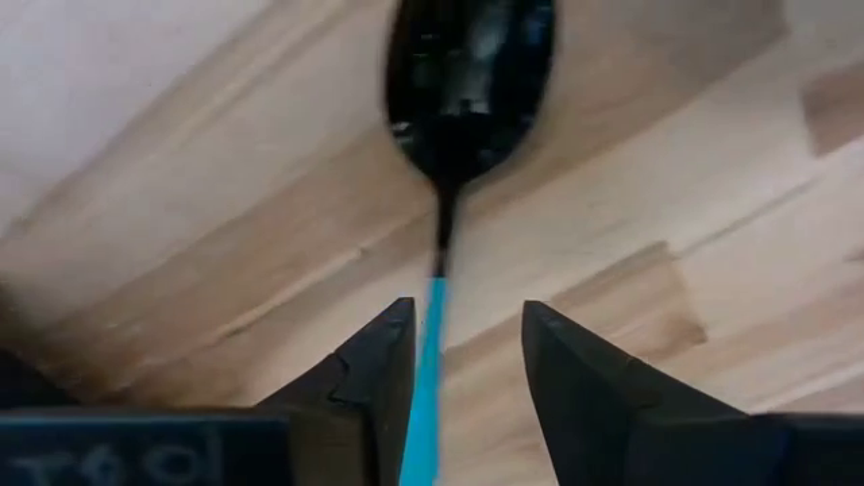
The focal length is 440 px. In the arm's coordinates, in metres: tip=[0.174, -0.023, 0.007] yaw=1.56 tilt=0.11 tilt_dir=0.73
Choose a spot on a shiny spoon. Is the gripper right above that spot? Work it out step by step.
Shiny spoon: pixel (469, 61)
Going straight down, the gripper lands at: (465, 284)
Offset right in the image ≈ -0.002 m
Offset up in the image ≈ 0.060 m
Image right, in the arm's axes = (cos(yaw), sin(yaw)) = (cos(1.56), sin(1.56)) = (0.011, 1.000)
Image up, in the arm's axes = (-sin(yaw), cos(yaw)) = (-1.000, 0.011)
Move = offset right × image right + offset up × image up = -0.002 × (0.011, 1.000) + 0.060 × (-1.000, 0.011) = (-0.060, -0.001) m
New position = tip + move = (0.174, -0.023) + (-0.060, -0.001) = (0.114, -0.024) m
Distance to move = √((-0.060)² + (-0.001)²) = 0.060 m
Lined up (within 0.02 m)? 0.060 ≥ 0.02, so no
